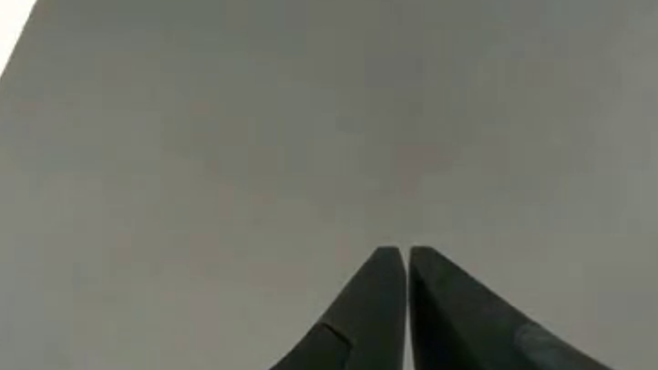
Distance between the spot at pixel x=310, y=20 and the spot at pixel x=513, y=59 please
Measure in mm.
That's roughly 74 mm.
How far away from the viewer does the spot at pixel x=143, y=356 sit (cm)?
I'd estimate 23.6 cm.
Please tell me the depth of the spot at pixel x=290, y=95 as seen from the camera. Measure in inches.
I'd say 8.6 in.
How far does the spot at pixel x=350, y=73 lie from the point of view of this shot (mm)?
It's about 215 mm away.
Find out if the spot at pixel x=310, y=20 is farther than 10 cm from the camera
Yes.
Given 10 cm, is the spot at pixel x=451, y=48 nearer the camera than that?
No.
